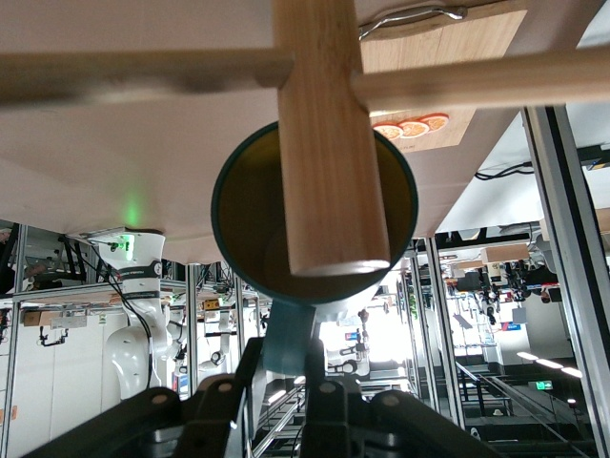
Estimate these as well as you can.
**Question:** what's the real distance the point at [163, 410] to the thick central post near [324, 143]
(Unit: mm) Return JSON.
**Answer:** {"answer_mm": 87}

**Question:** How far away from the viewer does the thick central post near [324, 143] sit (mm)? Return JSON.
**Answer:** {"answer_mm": 92}

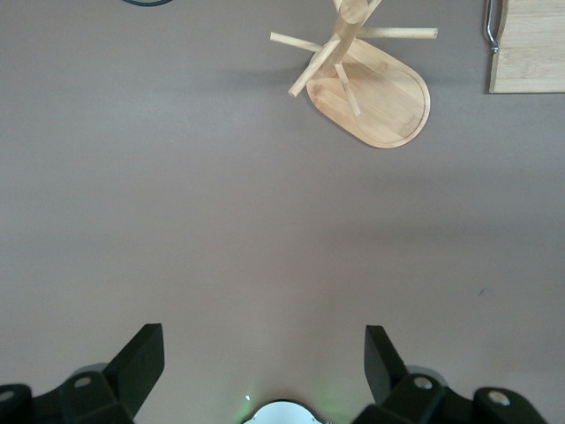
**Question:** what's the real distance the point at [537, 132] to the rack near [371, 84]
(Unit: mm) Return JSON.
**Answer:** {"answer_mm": 298}

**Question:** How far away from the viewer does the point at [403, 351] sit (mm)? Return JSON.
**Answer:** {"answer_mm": 685}

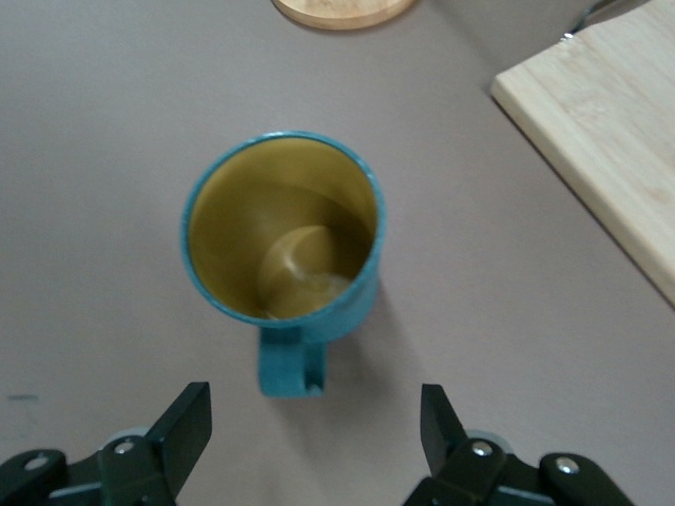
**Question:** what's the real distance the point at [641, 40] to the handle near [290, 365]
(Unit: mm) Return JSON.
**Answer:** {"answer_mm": 310}

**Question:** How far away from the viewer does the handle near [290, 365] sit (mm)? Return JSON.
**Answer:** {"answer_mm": 157}

